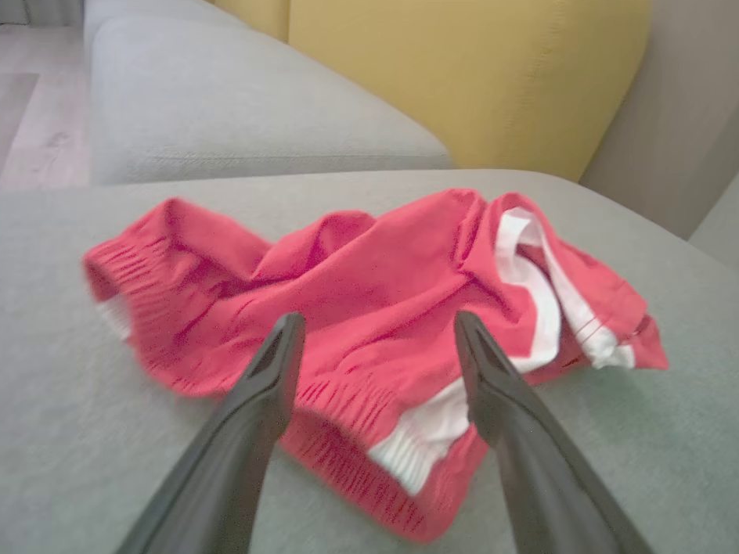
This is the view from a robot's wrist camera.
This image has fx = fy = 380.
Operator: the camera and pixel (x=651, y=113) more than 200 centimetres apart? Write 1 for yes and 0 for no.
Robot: 0
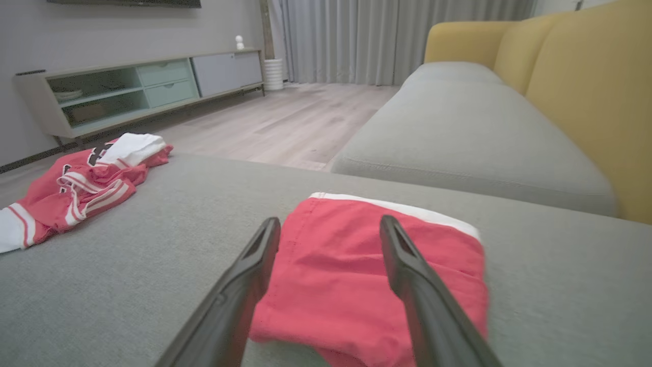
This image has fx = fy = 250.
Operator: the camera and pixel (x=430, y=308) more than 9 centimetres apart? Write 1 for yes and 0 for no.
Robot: 0
